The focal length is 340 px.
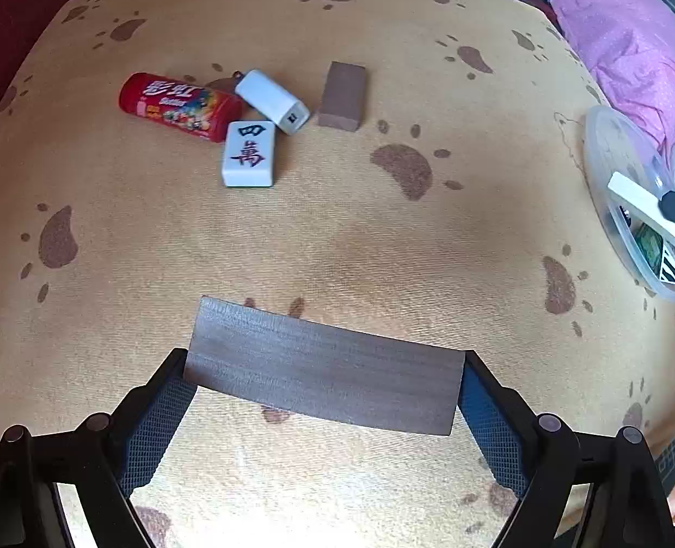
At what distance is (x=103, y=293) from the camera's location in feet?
0.537

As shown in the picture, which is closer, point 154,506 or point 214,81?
point 154,506

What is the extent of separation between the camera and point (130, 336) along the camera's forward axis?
0.161 m

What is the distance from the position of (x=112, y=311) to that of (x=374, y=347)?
15.3 centimetres

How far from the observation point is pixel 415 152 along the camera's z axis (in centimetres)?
22.1

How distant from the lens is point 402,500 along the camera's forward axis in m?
0.161

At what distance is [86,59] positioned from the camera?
20.6 cm

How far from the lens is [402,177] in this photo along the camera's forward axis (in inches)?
8.40

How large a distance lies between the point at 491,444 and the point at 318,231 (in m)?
0.147

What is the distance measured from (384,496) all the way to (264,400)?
0.120 metres

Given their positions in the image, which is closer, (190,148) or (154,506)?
(154,506)

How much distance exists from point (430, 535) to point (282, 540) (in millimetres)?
89

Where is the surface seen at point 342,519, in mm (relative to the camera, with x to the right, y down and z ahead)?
(5, 139, 153)

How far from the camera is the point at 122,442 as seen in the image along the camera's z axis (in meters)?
0.060

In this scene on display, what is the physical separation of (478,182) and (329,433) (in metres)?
0.195

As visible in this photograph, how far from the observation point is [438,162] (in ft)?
0.728

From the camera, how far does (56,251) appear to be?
16.3 cm

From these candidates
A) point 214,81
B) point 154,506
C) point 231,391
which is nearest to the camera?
point 231,391

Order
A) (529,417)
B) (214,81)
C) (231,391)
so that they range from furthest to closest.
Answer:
(214,81), (231,391), (529,417)

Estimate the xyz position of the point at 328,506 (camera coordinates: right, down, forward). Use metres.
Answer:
(-0.003, 0.130, 0.155)

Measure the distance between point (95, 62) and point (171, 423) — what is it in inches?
12.74

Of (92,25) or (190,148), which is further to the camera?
(92,25)

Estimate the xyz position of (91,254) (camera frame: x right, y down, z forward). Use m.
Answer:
(-0.152, -0.010, 0.168)
